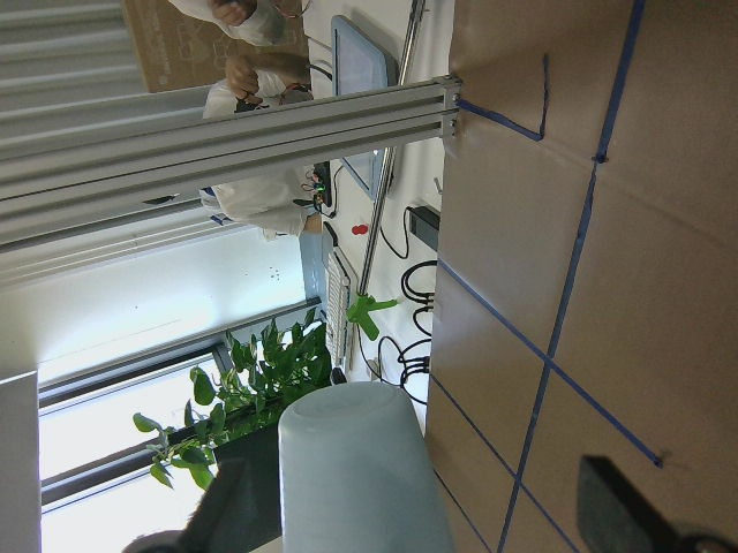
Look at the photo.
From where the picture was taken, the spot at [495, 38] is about 21.9 inches away.
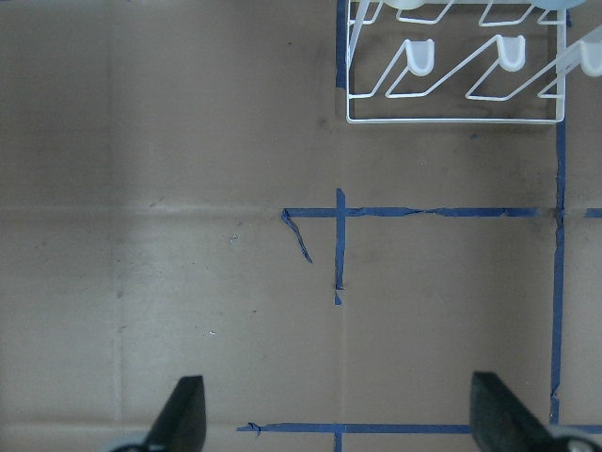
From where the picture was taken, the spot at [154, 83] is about 18.9 inches away.
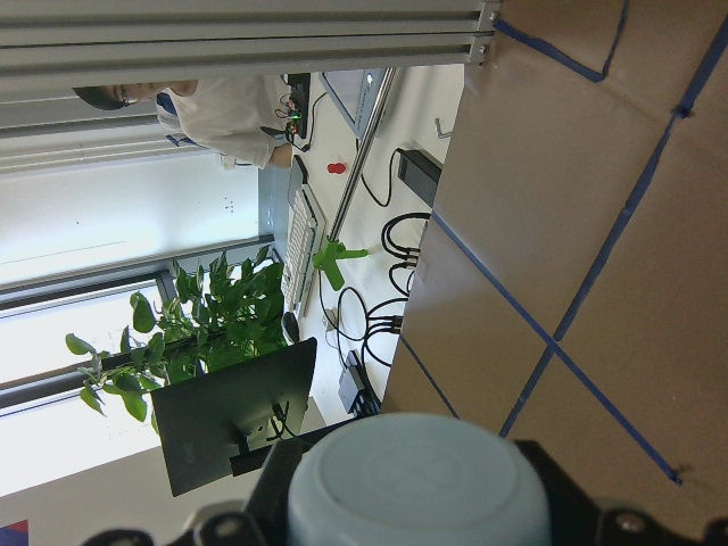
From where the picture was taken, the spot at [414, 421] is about 5.4 inches away.
